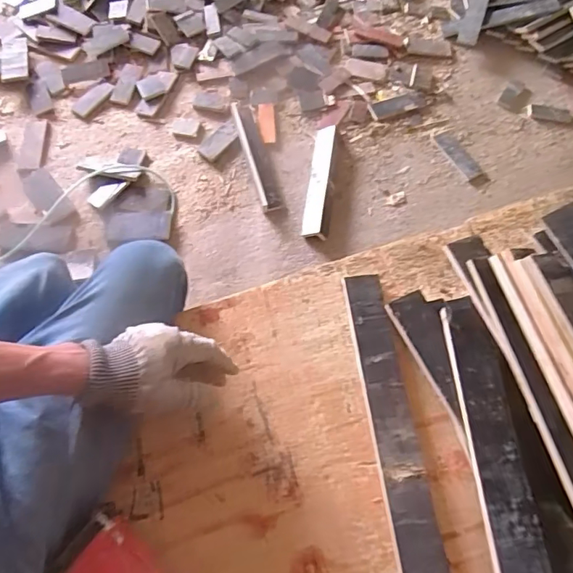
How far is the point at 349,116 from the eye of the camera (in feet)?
5.335

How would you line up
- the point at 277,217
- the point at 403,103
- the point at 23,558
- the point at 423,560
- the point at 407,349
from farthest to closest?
the point at 403,103 > the point at 277,217 > the point at 407,349 > the point at 423,560 > the point at 23,558

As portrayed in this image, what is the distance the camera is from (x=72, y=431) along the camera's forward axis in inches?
20.16

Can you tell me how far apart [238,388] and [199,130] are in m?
1.173

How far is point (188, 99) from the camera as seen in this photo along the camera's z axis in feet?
5.390

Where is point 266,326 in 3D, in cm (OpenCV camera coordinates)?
(-2.7, 4.6, 66.1)

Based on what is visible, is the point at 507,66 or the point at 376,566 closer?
the point at 376,566

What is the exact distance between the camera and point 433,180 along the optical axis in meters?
1.559

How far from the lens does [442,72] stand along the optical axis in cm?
173.4

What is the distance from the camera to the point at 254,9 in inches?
70.76

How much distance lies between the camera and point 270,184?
152.6 centimetres

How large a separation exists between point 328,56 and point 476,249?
1349mm

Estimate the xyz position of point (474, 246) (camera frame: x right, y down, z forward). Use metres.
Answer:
(0.235, -0.054, 0.646)

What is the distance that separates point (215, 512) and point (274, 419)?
0.369ft

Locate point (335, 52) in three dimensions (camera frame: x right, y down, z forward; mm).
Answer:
(181, -861, 1744)

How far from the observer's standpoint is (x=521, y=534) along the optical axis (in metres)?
0.547

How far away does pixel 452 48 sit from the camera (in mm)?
1776

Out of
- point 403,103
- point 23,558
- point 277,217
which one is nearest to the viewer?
point 23,558

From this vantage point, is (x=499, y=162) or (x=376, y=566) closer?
(x=376, y=566)

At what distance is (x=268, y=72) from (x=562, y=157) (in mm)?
1020

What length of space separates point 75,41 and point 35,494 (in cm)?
173.2

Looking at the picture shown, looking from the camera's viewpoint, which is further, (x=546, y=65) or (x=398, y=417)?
(x=546, y=65)

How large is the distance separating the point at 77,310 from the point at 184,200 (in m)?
0.959
